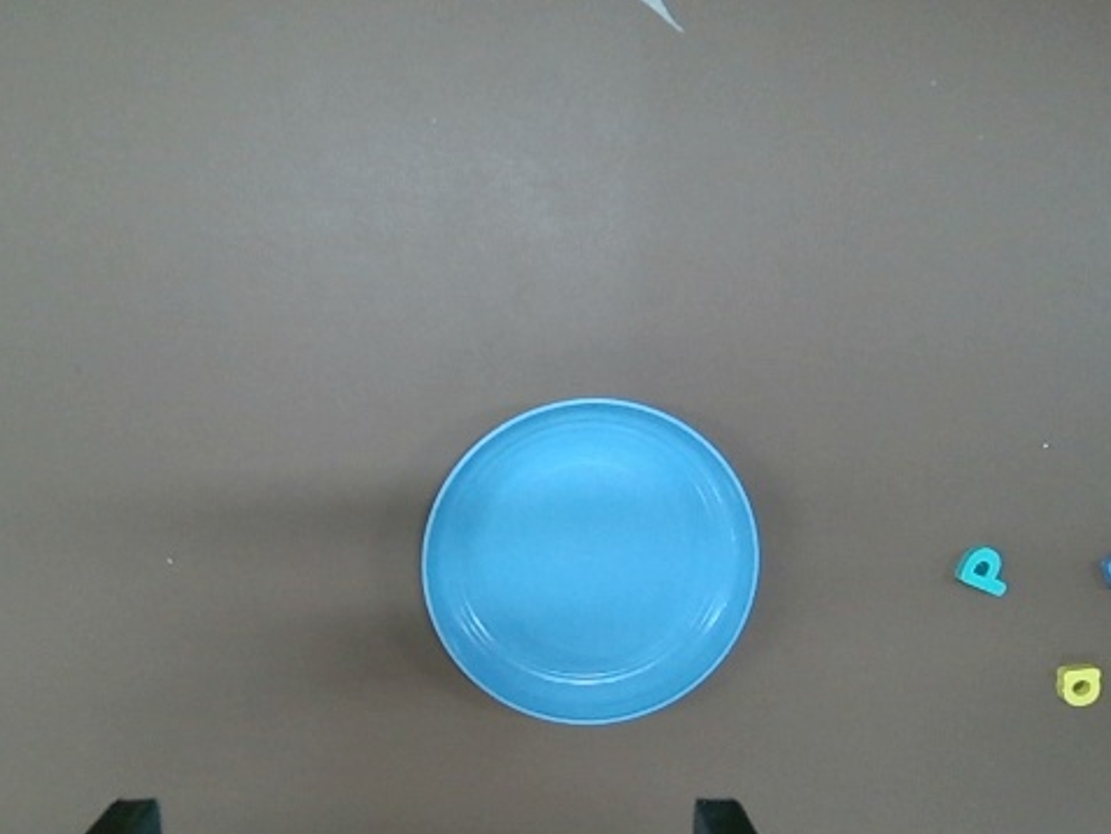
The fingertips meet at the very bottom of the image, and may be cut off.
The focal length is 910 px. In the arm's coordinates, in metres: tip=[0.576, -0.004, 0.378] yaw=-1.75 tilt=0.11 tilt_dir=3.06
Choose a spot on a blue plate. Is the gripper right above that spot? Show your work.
Blue plate: pixel (590, 564)
Going straight down, the gripper lands at: (462, 466)
Gap right in the image ≈ 0.075 m
Gap up in the image ≈ -0.065 m
Image right, in the arm's axes = (cos(yaw), sin(yaw)) = (cos(-1.75), sin(-1.75)) = (-0.178, -0.984)
Image up, in the arm's axes = (-sin(yaw), cos(yaw)) = (0.984, -0.178)
Move = gap right × image right + gap up × image up = 0.075 × (-0.178, -0.984) + (-0.065) × (0.984, -0.178) = (-0.077, -0.062) m
Target = tip + move = (0.576, -0.004) + (-0.077, -0.062) = (0.499, -0.066) m
Distance to move = √((-0.077)² + (-0.062)²) = 0.099 m
Lined up (within 0.02 m)? 0.099 ≥ 0.02, so no
